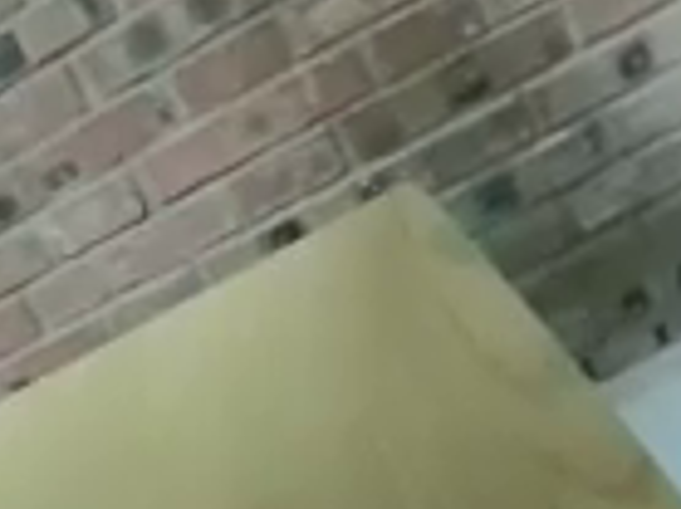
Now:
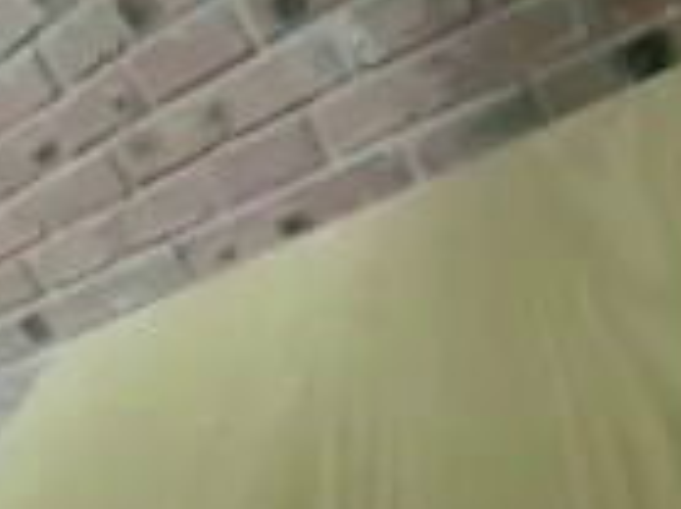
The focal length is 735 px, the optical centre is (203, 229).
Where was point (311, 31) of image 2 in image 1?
[20, 230]
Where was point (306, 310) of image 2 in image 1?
out of view
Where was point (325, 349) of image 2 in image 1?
out of view
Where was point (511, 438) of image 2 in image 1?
out of view
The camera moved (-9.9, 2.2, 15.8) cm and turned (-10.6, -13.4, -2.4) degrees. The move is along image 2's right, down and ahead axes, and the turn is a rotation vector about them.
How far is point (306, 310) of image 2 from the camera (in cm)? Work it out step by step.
Match in image 1: out of view, so can't triangulate
Estimated depth: about 39.1 cm
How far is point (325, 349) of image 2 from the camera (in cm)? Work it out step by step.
Match in image 1: out of view, so can't triangulate
Estimated depth: about 34.8 cm
